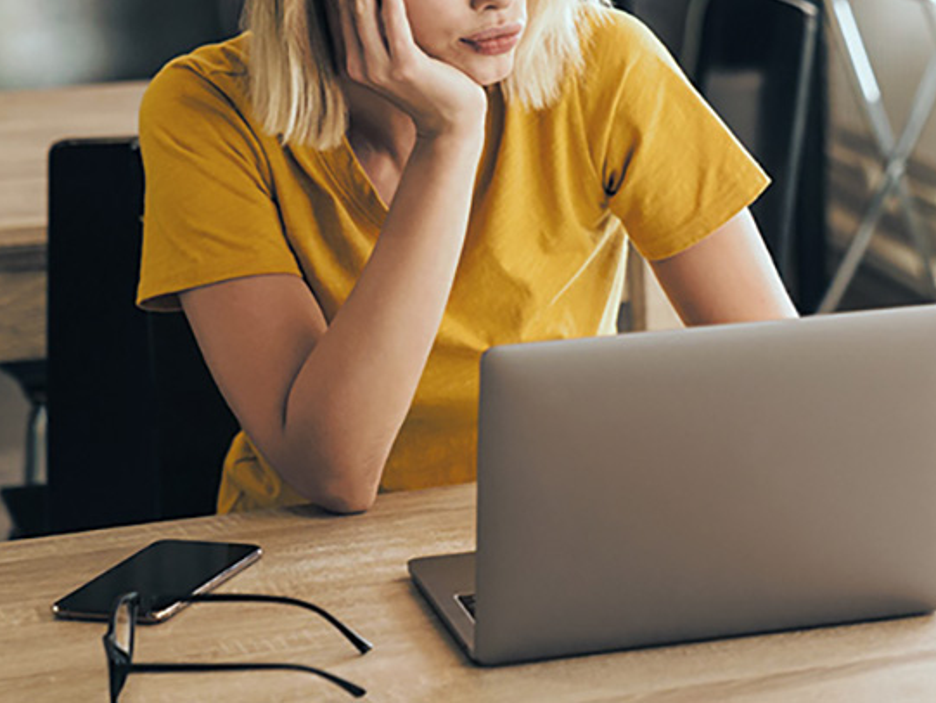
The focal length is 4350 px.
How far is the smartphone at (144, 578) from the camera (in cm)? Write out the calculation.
Edge pixels: (53, 612), (261, 551)
Real size across the line of sight: about 15.3 cm
Apparent size = sqrt((261 - 53)^2 + (612 - 551)^2) = 217 px
Distance = focal length * real size / apparent size = 4350 * 15.3 / 217 = 306.7 cm
